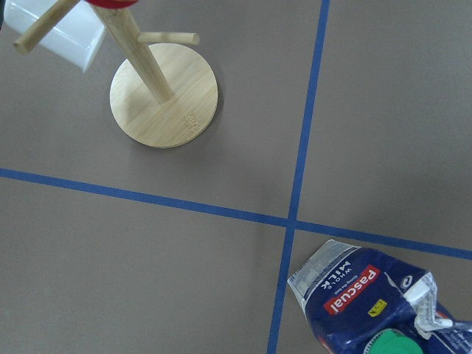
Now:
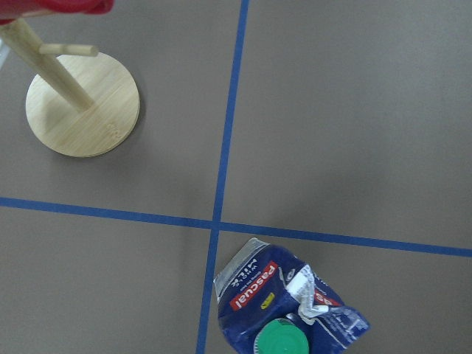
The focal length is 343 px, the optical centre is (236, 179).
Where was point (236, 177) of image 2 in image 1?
[314, 174]
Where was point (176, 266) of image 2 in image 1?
[249, 263]
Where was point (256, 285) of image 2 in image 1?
[353, 289]
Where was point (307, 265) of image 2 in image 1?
[429, 273]
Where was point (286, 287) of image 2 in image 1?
[404, 295]
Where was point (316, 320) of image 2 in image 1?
[432, 334]
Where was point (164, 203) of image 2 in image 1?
[239, 197]
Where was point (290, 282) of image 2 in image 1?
[408, 290]
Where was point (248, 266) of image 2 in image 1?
[340, 269]
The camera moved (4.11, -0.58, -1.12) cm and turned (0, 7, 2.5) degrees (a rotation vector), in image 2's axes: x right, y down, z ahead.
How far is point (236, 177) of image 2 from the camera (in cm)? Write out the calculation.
Match in image 1: (314, 174)
Lens distortion: small
Corrected for the turn = (314, 174) rotated by (0, -7, -2.5) degrees = (271, 172)
Shift in x = 271 - 236 = 35 px
Pixels from centre = 271 - 236 = 35 px
Depth = (focal length * move right - pixels from centre * move ahead) / shift = (343 * 4.11 - 35 * (-1.12)) / 35 = (1409.73 - (-39.2)) / 35 = 1448.93 / 35 = 41.4 cm
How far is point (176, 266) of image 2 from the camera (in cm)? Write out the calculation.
Match in image 1: (249, 263)
Lens distortion: small
Corrected for the turn = (249, 263) rotated by (0, -7, -2.5) degrees = (211, 263)
Shift in x = 211 - 176 = 35 px
Pixels from centre = 211 - 236 = -25 px
Depth = (focal length * move right - pixels from centre * move ahead) / shift = (343 * 4.11 - (-25) * (-1.12)) / 35 = (1409.73 - 28) / 35 = 1381.73 / 35 = 39.5 cm
